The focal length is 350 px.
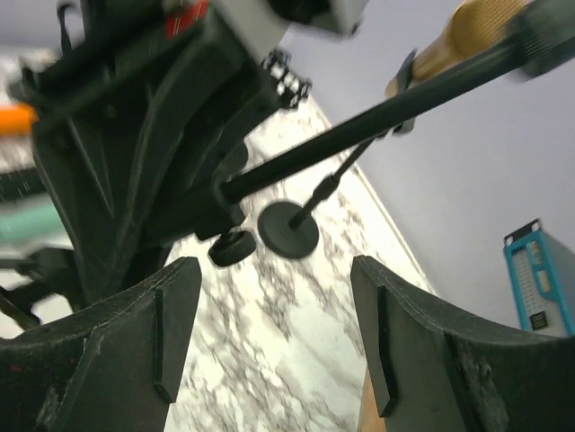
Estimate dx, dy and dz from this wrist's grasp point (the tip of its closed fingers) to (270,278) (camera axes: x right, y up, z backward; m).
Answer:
(-0.023, -0.072, -0.388)

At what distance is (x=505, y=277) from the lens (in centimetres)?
59.0

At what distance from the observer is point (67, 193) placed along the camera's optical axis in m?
0.16

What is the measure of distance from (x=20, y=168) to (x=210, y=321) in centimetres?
30.0

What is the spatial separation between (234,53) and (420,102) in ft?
0.25

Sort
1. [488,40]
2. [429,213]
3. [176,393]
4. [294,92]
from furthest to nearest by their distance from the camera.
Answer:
[429,213] → [294,92] → [488,40] → [176,393]

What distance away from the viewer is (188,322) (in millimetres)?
129

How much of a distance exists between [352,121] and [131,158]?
9.4cm

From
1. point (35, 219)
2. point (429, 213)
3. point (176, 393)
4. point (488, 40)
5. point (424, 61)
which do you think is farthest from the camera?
point (429, 213)

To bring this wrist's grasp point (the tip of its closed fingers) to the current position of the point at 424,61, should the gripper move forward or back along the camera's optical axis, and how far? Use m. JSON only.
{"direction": "forward", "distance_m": 0.177}

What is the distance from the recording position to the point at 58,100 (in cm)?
15.3

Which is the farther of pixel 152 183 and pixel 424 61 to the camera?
pixel 424 61

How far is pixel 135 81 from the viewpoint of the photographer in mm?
142

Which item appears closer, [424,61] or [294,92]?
[424,61]

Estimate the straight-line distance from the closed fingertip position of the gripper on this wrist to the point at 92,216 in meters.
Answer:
0.08

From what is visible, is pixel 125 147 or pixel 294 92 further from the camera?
pixel 294 92

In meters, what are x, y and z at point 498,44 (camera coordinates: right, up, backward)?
(0.067, 0.055, -0.112)

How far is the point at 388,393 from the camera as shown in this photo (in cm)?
9.8

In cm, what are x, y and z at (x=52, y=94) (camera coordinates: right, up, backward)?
(-10.4, 5.4, -15.2)

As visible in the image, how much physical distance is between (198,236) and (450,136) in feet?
1.91

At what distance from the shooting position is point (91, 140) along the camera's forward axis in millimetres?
153

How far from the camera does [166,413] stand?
0.11 m

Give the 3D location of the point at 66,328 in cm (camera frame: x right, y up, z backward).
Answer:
(-4.9, -2.4, -7.6)

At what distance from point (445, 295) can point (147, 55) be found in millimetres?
690

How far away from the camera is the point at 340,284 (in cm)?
59.1

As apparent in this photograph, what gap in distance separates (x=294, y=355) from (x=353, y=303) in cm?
14.3

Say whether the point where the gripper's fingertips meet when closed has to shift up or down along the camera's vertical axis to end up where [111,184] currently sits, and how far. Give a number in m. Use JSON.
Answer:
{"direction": "up", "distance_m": 0.034}
